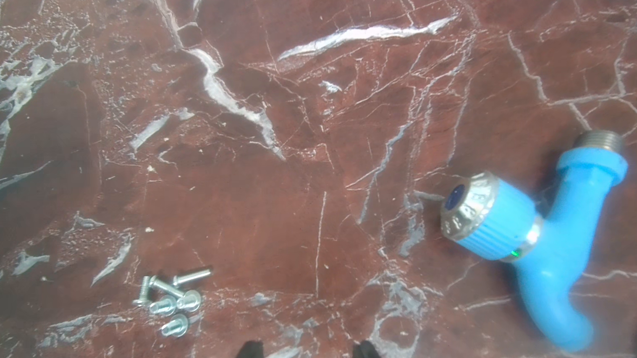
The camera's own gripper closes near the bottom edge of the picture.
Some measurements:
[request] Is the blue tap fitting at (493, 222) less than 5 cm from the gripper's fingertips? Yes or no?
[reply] no
